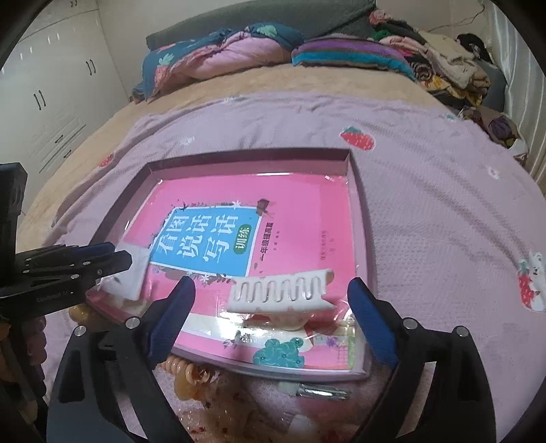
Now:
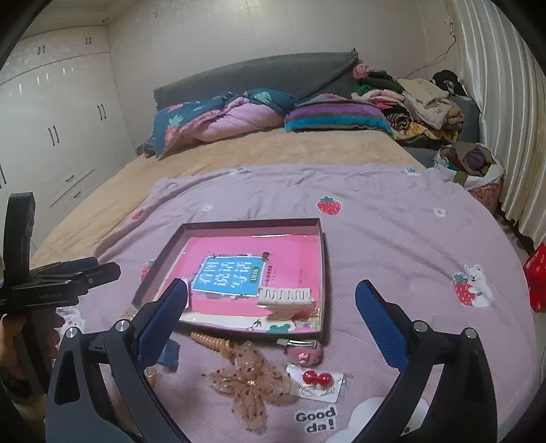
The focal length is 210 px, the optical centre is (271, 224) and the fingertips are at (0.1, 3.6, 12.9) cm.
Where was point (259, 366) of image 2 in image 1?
[243, 425]
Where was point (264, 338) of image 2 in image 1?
[255, 373]
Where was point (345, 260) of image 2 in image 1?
[394, 221]
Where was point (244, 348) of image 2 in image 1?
[216, 387]
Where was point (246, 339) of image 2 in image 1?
[222, 369]
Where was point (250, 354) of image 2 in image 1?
[228, 402]
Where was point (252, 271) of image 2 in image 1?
[238, 231]
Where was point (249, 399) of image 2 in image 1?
out of view
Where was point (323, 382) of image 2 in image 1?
out of view
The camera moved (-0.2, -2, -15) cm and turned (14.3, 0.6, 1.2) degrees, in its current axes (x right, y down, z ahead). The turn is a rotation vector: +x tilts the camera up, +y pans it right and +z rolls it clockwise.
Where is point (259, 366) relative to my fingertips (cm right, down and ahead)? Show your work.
Same point in image 1: (243, 425)
Lens distortion: too large to triangulate
Depth by eye ≈ 20.2 cm
Right of the camera ≈ -1.3 cm
Down from the camera ≈ 16.6 cm
Offset = (right, down, depth) − fingertips = (-1.3, 16.6, 20.2) − (0.1, 3.6, 12.9) = (-1.4, 13.0, 7.3) cm
Between the fingers? no
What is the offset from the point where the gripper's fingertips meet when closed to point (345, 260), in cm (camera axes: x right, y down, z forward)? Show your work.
Same point in image 1: (394, 221)
Lens distortion: too large to triangulate
Depth by eye ≈ 33.3 cm
Right of the camera ≈ 12.4 cm
Down from the camera ≈ 6.1 cm
Offset = (right, down, depth) − fingertips = (12.4, 6.1, 33.3) − (0.1, 3.6, 12.9) = (12.3, 2.5, 20.4) cm
Between the fingers? no
